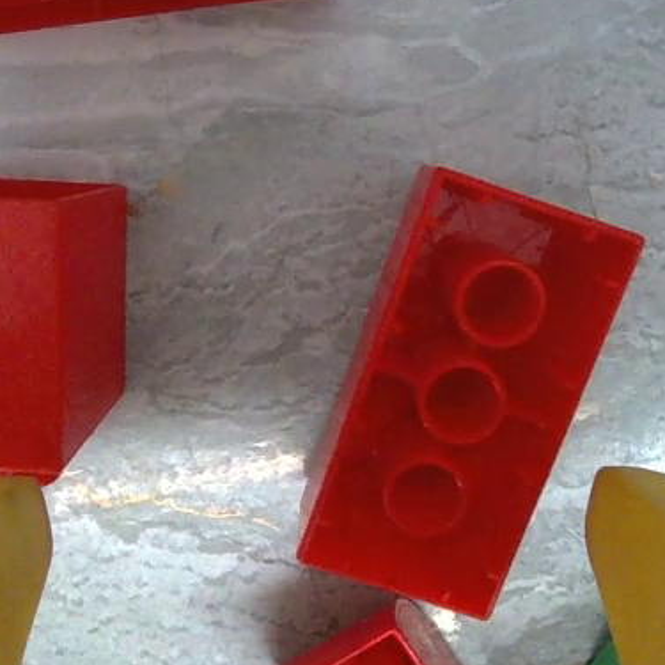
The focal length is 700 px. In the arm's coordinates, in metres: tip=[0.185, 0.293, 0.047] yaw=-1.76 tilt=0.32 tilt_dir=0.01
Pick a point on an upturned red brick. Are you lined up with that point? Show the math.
Upturned red brick: at (470, 387)
Where the gripper would land: (325, 466)
Offset right in the picture ≈ 0.022 m
Offset up in the picture ≈ 0.011 m
Picture right, in the arm's axes = (cos(yaw), sin(yaw)) = (cos(-1.76), sin(-1.76)) = (-0.188, -0.982)
Picture up, in the arm's axes = (-sin(yaw), cos(yaw)) = (0.982, -0.188)
Move = offset right × picture right + offset up × picture up = 0.022 × (-0.188, -0.982) + 0.011 × (0.982, -0.188) = (0.007, -0.024) m
Goal = tip + move = (0.185, 0.293) + (0.007, -0.024) = (0.192, 0.269) m
Distance to move = √(0.007² + (-0.024)²) = 0.025 m
Lined up (within 0.02 m)? 0.025 ≥ 0.02, so no
